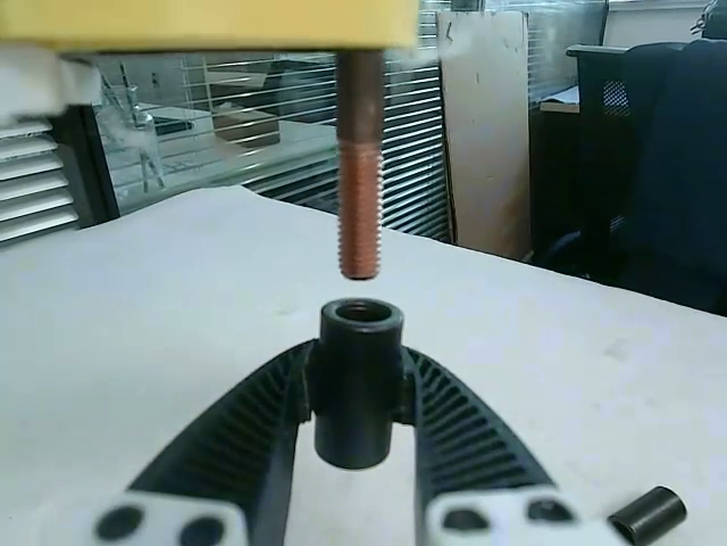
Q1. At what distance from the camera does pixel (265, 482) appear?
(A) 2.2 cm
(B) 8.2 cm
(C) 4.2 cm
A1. (B)

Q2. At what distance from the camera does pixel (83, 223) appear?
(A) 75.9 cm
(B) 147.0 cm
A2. (A)

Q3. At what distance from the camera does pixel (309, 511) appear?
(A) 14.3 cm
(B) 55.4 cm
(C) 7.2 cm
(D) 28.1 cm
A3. (D)

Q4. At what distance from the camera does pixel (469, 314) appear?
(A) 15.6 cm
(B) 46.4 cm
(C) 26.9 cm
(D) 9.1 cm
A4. (B)

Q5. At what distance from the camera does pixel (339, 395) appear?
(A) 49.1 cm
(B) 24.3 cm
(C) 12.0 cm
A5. (C)

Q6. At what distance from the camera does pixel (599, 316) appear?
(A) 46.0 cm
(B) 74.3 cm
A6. (A)

